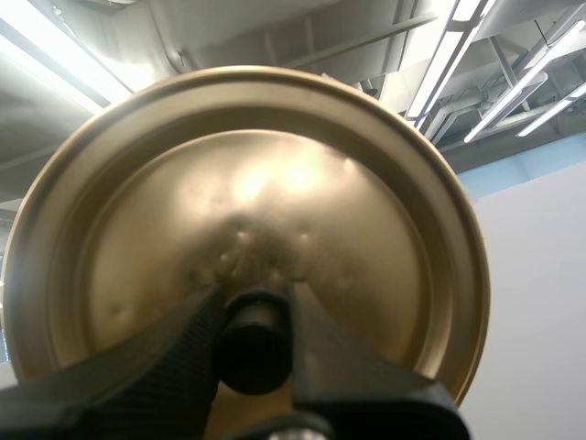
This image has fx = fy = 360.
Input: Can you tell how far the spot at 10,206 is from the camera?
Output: It's about 116.9 in away.
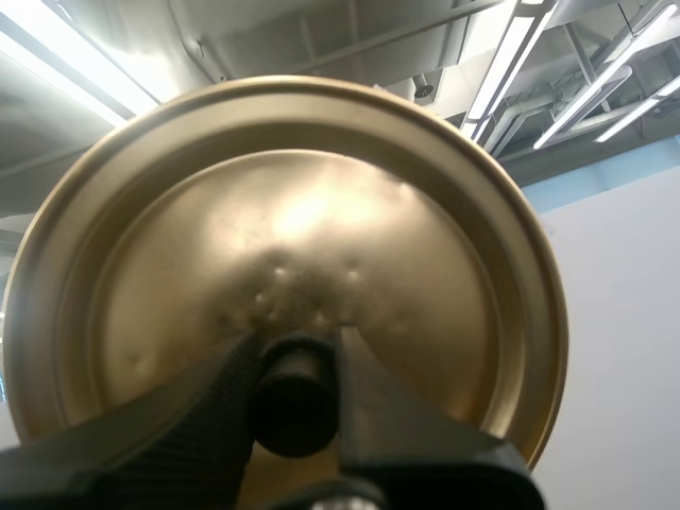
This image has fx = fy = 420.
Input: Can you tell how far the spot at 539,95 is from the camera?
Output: It's about 132.8 in away.
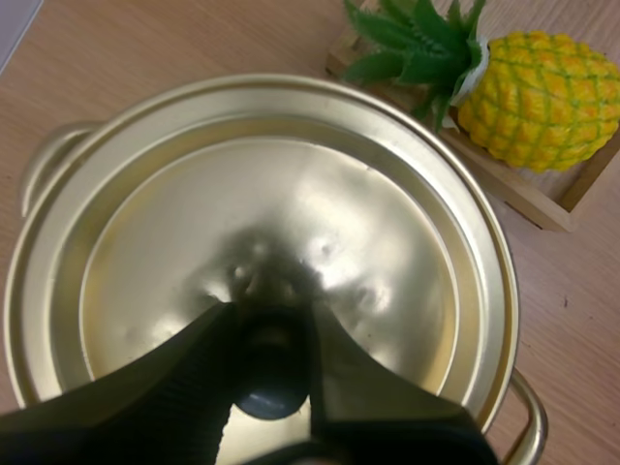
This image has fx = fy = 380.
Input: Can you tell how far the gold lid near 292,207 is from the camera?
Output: It's about 5.2 in away.
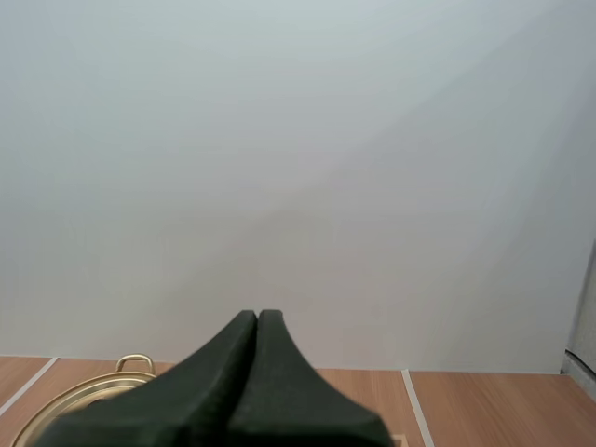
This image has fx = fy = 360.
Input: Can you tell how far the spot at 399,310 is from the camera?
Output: It's about 22.6 in away.
